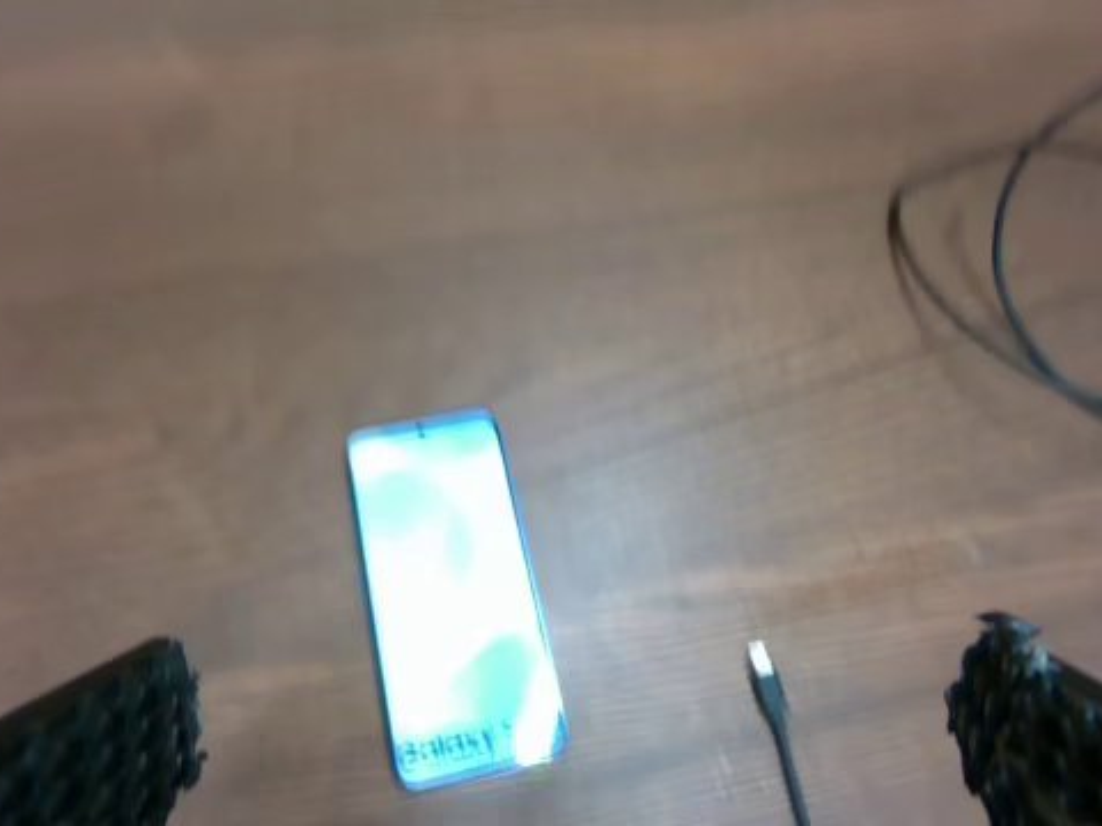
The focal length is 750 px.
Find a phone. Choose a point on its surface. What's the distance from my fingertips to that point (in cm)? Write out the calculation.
Where the fingertips would meet: pixel (547, 678), depth ≈ 9.5 cm
Phone: pixel (469, 680), depth ≈ 33.3 cm
Ahead = object depth − fingertip depth = 33.3 − 9.5 = 23.8 cm
Right of the fingertips ≈ -3.7 cm
Down from the fingertips ≈ 8.5 cm
Distance = √(ahead² + right² + down²) = √(23.8² + (-3.7)² + 8.5²) = 25.5 cm
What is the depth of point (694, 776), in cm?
33.4
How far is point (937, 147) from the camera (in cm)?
48.6
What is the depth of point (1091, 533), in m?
0.397
